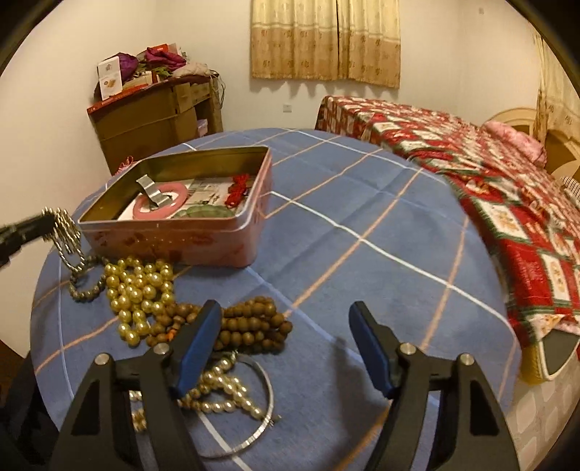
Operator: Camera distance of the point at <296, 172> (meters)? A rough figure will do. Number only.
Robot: 0.29
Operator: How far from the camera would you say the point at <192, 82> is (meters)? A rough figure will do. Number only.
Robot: 1.07
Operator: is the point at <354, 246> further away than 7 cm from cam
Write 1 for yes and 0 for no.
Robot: 1
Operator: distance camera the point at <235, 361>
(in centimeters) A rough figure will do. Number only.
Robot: 12
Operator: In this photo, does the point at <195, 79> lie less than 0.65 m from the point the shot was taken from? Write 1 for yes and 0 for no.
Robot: 0
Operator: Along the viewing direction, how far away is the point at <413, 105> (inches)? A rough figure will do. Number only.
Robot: 72
